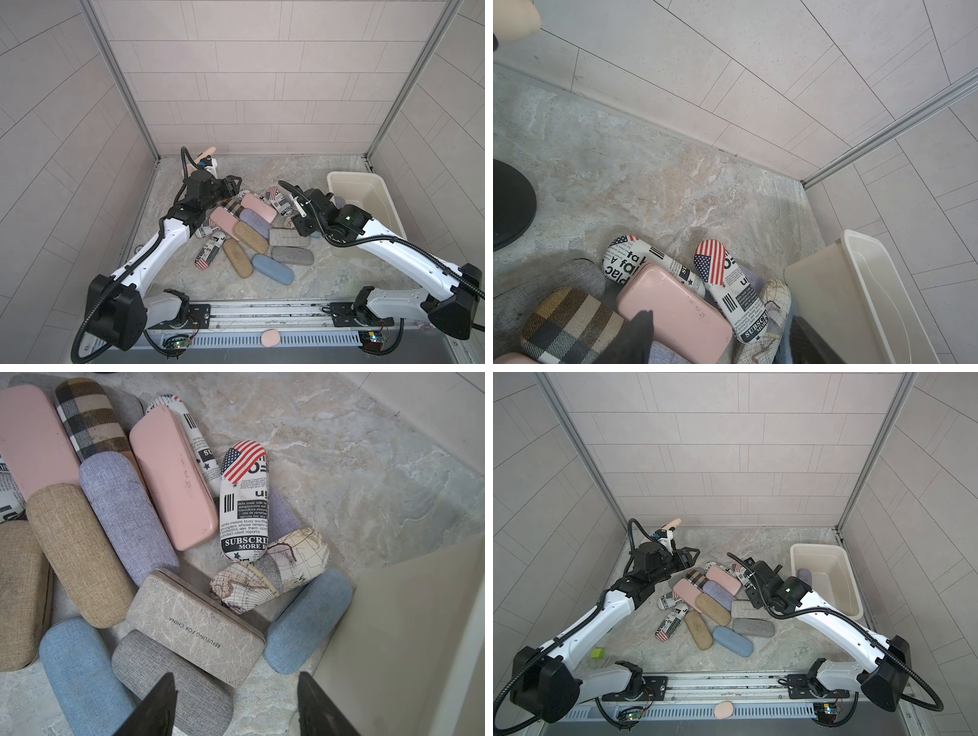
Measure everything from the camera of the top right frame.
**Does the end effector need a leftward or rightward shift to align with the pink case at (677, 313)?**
Left, that's it.

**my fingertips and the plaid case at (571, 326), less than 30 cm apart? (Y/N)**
Y

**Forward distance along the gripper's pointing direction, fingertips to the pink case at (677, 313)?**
Roughly 5 in ahead of the tips.

